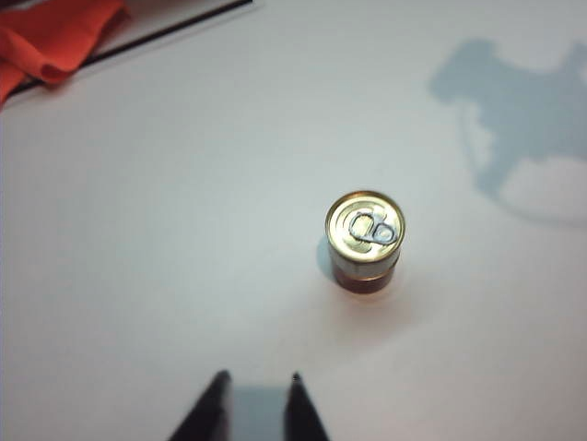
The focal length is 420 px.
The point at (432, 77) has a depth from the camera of 429 millimetres.
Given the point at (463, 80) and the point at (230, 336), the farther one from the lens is the point at (463, 80).
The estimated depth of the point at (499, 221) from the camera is 351 millimetres.
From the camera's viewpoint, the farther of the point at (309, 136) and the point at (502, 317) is the point at (309, 136).
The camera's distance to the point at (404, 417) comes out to 294 millimetres.
